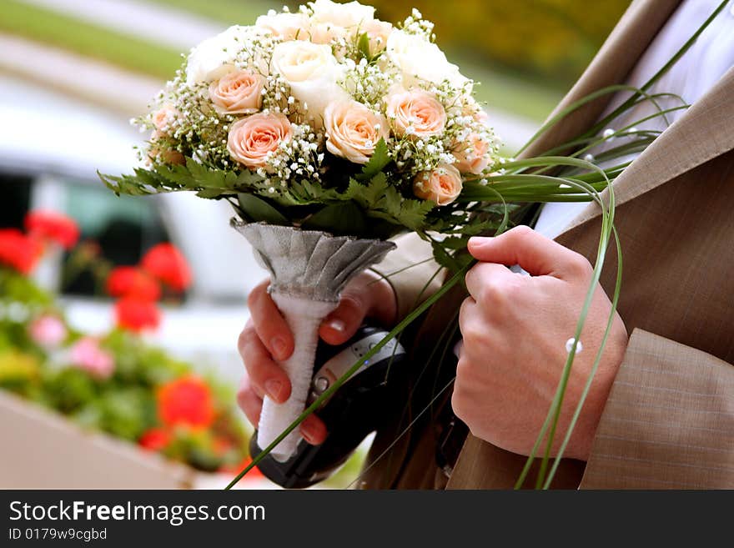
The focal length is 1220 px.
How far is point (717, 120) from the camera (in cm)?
50.1
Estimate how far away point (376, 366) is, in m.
0.592
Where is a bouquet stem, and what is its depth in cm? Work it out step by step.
Position in the image: (294, 369)
Opposite edges: (276, 460), (309, 299)
Span in pixels = sqrt((309 - 276)^2 + (460 - 299)^2) = 164 px
Physical span: about 8.0 cm
Distance from the camera = focal length * physical span / span in pixels = 1220 * 8.0 / 164 = 59.5 cm
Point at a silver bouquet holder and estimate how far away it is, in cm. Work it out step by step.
Position in the image: (303, 305)
Opposite edges: (278, 459), (314, 230)
Span in pixels = sqrt((314 - 278)^2 + (459 - 230)^2) = 232 px
Physical span: about 10.7 cm
Distance from the camera = focal length * physical span / span in pixels = 1220 * 10.7 / 232 = 56.3 cm
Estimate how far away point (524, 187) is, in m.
0.532
